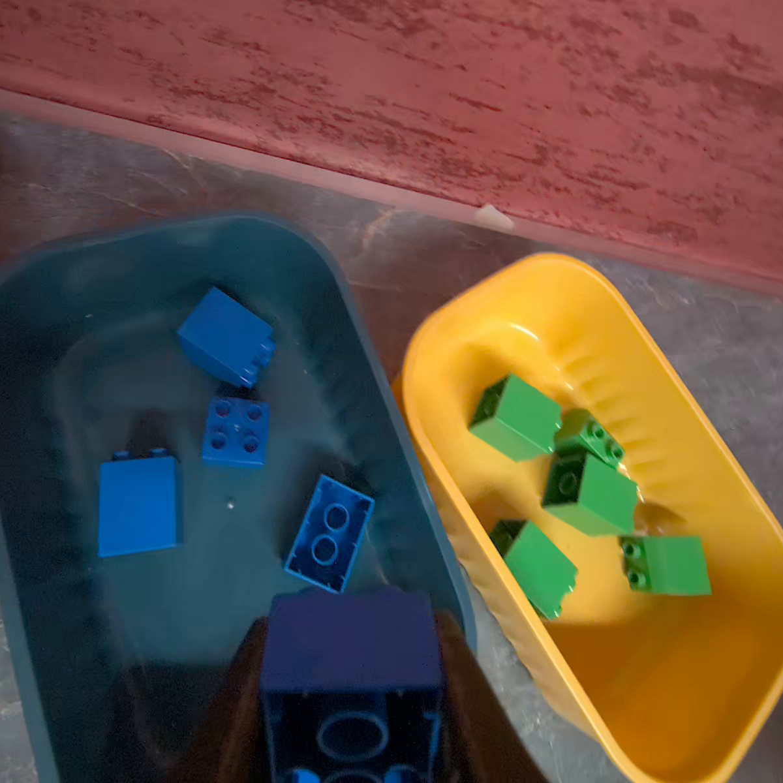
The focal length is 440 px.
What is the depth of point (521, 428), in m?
0.259
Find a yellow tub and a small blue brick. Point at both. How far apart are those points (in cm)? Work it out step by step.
Yellow tub: at (665, 673), depth ≈ 25.5 cm
Small blue brick: at (226, 335), depth ≈ 23.0 cm
Difference across the image ≈ 30.6 cm
Depth difference = 25.5 - 23.0 = 2.5 cm
Total distance = sqrt(difference across the image^2 + depth difference^2) = sqrt(30.6^2 + 2.5^2) = 30.7 cm
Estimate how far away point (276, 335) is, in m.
0.268
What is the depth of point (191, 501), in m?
0.234
